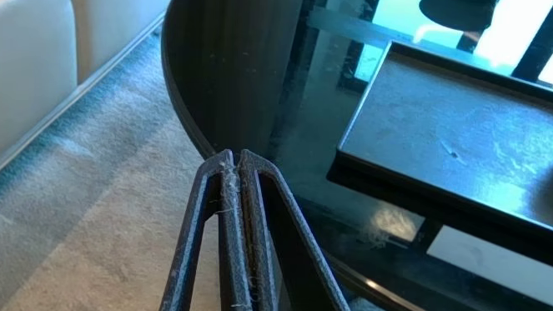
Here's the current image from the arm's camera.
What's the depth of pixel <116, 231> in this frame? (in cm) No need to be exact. 101cm
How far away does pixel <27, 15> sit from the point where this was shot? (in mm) 846mm
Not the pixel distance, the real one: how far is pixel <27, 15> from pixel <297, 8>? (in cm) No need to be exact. 43cm
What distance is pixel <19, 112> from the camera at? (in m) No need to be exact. 0.92m
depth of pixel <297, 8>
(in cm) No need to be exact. 80cm
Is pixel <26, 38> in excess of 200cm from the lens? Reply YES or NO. NO
